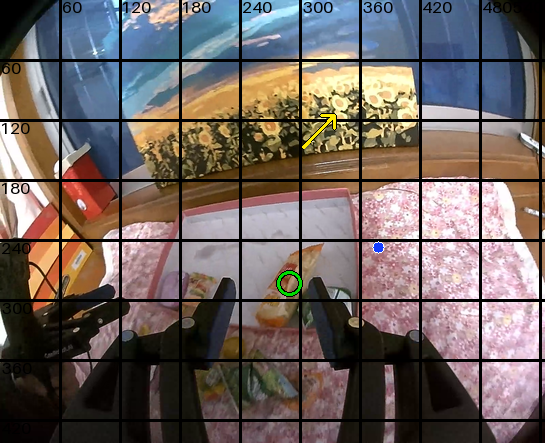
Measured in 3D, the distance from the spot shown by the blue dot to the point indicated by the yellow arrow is 18.3 cm.
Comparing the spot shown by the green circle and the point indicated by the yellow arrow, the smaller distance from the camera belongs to the spot shown by the green circle.
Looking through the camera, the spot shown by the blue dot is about 23.3 cm away.
